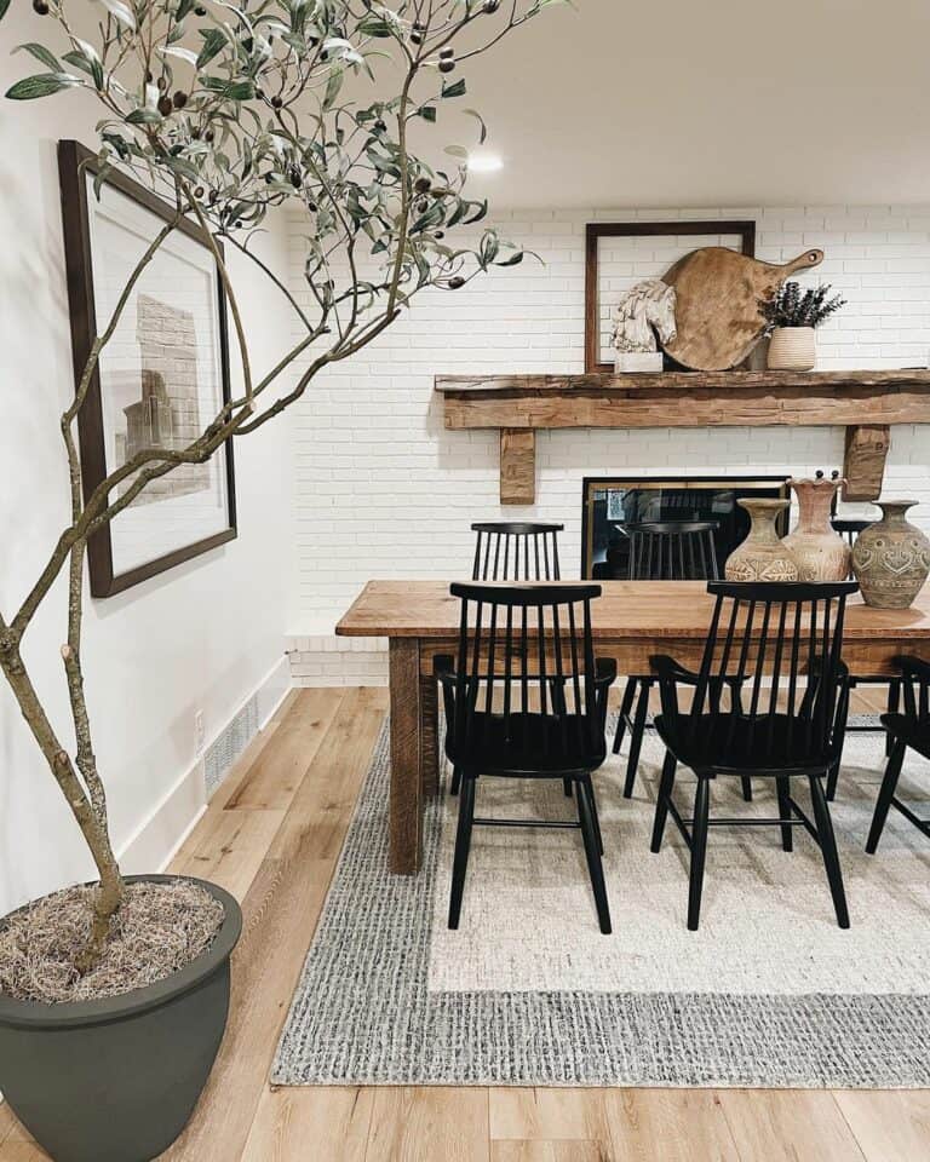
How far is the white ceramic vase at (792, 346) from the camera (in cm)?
432.8
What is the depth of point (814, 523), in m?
2.766
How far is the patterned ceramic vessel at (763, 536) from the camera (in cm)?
273.6
